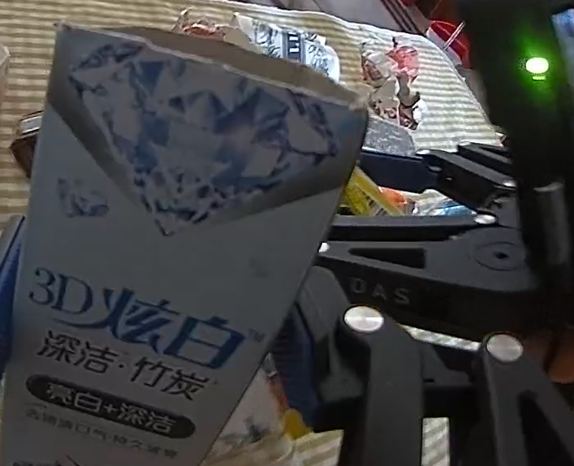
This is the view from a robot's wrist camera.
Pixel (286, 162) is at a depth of 73 mm.
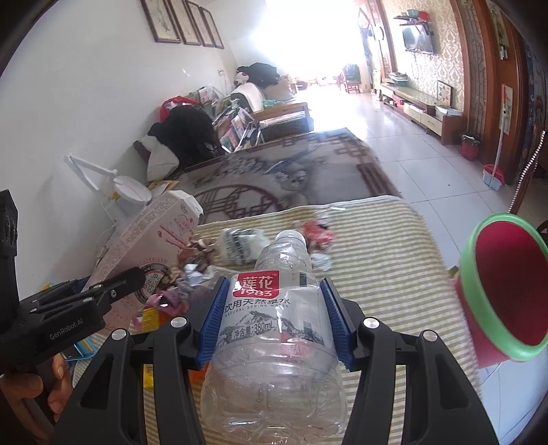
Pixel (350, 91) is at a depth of 3787 mm.
